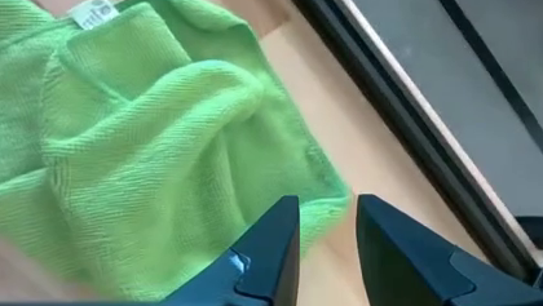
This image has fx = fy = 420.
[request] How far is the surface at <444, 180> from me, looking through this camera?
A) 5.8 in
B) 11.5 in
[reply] B) 11.5 in
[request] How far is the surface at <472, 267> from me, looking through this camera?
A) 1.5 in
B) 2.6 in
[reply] B) 2.6 in
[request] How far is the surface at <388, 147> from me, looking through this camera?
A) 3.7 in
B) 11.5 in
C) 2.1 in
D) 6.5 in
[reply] B) 11.5 in
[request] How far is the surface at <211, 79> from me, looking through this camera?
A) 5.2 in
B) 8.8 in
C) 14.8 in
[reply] B) 8.8 in
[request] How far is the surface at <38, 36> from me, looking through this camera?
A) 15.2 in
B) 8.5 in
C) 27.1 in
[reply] B) 8.5 in
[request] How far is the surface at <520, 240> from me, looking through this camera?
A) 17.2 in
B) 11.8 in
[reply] B) 11.8 in
